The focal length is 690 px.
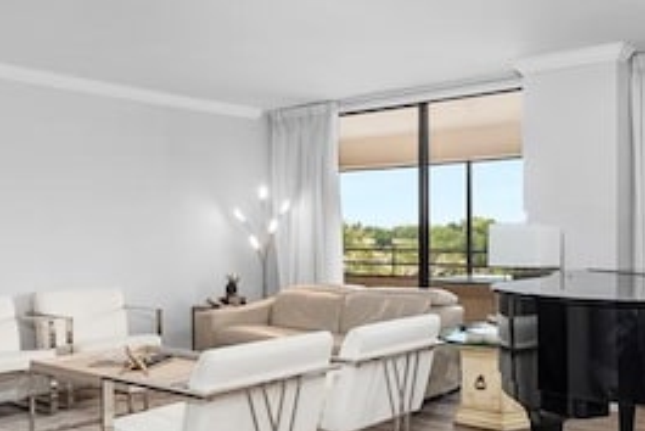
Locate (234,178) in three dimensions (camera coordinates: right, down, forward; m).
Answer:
(-0.81, -0.39, 7.61)

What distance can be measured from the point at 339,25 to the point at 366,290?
2.49 meters

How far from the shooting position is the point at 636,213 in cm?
470

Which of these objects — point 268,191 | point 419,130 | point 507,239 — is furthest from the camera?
point 268,191

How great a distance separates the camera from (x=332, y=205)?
7130 mm

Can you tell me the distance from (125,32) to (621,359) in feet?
12.8

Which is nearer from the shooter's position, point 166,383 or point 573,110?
point 166,383

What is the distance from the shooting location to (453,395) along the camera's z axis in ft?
17.7

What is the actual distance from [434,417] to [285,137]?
375 cm

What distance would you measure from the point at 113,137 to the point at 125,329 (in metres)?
1.70

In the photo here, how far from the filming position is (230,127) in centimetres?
759

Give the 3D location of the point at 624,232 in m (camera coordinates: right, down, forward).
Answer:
(2.20, 0.13, 4.70)

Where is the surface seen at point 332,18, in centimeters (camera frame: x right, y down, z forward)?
(9, -122, 434)

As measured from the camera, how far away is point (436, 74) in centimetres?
573

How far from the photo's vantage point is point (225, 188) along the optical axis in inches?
297

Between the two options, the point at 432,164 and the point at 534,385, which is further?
the point at 432,164

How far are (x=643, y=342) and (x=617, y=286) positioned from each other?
2.57ft

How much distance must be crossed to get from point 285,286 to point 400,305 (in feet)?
7.01

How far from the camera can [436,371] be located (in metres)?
5.27

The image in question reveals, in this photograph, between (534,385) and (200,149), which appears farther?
(200,149)

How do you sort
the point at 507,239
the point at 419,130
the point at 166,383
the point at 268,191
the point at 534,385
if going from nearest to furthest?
the point at 534,385, the point at 166,383, the point at 507,239, the point at 419,130, the point at 268,191

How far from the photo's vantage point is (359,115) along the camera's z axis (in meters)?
7.27

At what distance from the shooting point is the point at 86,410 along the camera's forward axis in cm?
575
